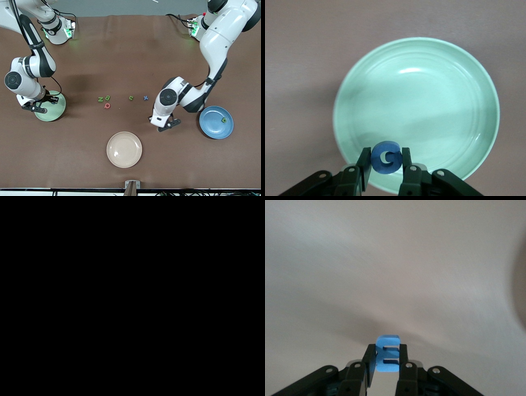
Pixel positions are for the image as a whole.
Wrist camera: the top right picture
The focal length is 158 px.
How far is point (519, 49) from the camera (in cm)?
19.7
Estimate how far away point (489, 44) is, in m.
0.196
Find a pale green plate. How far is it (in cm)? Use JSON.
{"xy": [436, 102], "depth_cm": 20.6}
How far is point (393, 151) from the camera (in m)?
0.150
